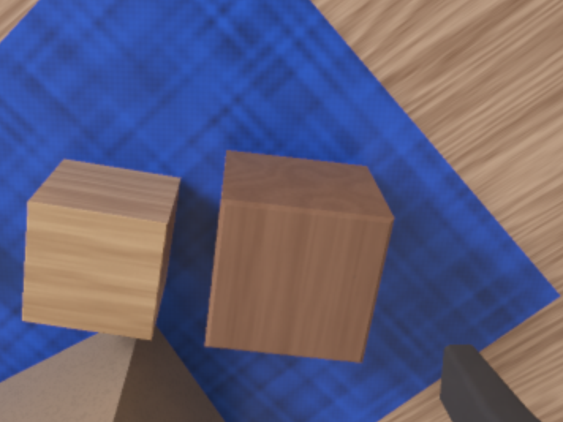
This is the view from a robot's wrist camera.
Prompt: Distance between the block at 296,256 and the cube at 98,248 please
[inches]
Response: distance from the block at 296,256 to the cube at 98,248 is roughly 2.5 inches

Prompt: Please determine how far apart the spot at 429,190 and the spot at 29,158 are. [inches]
Response: The distance from the spot at 429,190 to the spot at 29,158 is 5.9 inches.

Prompt: What is the Euclidean distance between the spot at 67,188 and the spot at 280,32 (inches)?
Response: The spot at 280,32 lies at a distance from the spot at 67,188 of about 3.6 inches.

Prompt: Please tell me the depth of the cube at 98,248 as seen from the camera. [inches]
Response: The cube at 98,248 appears at a camera distance of 8.2 inches.

Prompt: Find the depth of the spot at 263,204. [inches]
Response: The z-distance from the camera to the spot at 263,204 is 7.8 inches.

Prompt: Measure how far the spot at 133,316 and the spot at 497,258 are from each other. [inches]
Response: As the crow flies, the spot at 133,316 to the spot at 497,258 is 5.6 inches.

